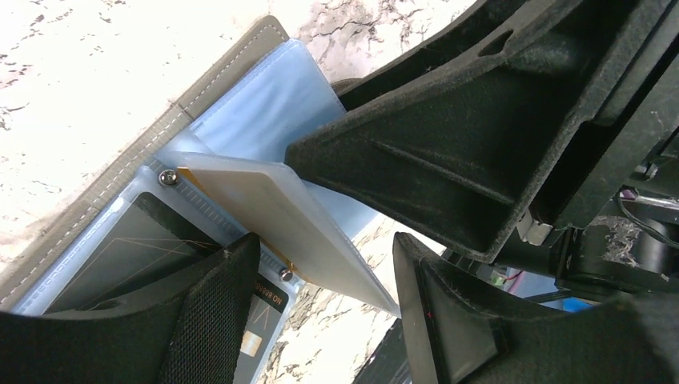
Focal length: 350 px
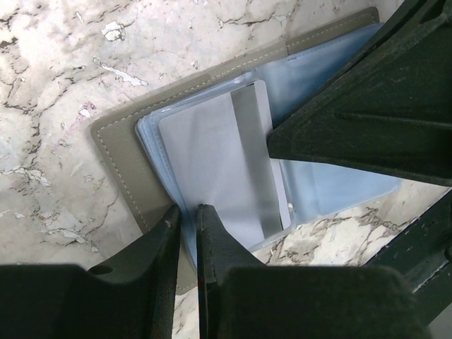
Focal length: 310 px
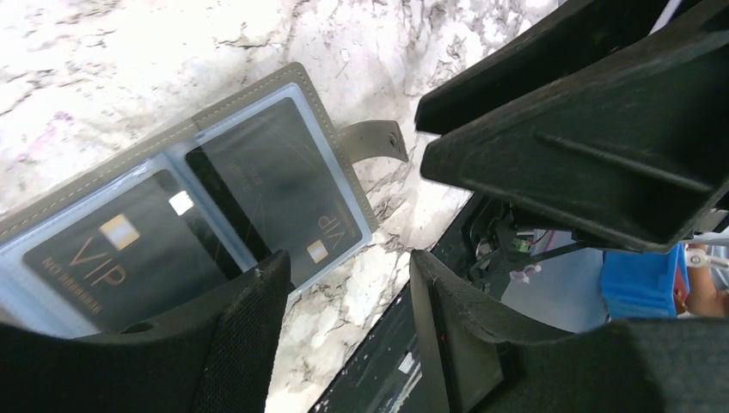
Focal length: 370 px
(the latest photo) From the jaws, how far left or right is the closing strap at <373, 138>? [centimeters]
1.1cm right

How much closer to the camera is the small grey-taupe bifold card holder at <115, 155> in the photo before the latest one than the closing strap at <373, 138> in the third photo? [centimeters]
6.0cm

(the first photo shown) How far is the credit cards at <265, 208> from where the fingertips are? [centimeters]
4.2cm

